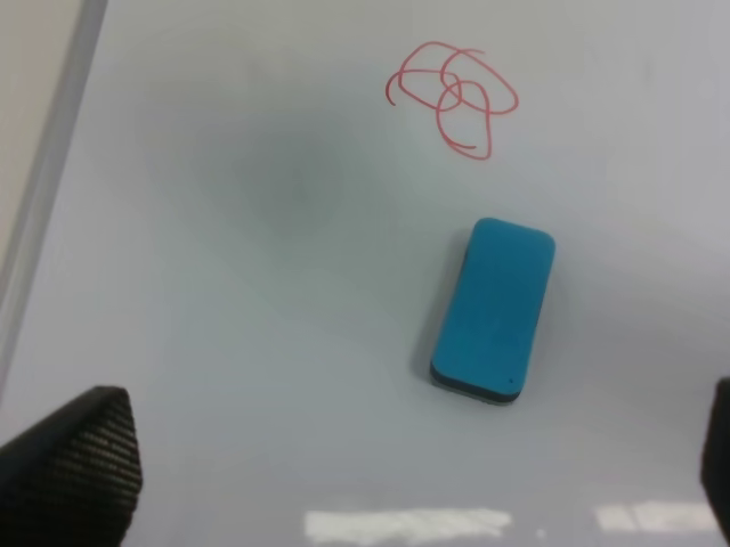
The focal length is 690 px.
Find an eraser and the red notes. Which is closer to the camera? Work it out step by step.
Eraser: at (493, 309), depth ≈ 39.9 cm
Red notes: at (455, 96), depth ≈ 48.5 cm
Comparison: 39.9 < 48.5
Answer: eraser
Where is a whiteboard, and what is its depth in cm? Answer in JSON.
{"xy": [229, 286], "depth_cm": 41.3}
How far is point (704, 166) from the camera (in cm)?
46.6
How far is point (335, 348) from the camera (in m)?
0.398
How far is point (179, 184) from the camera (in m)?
0.445
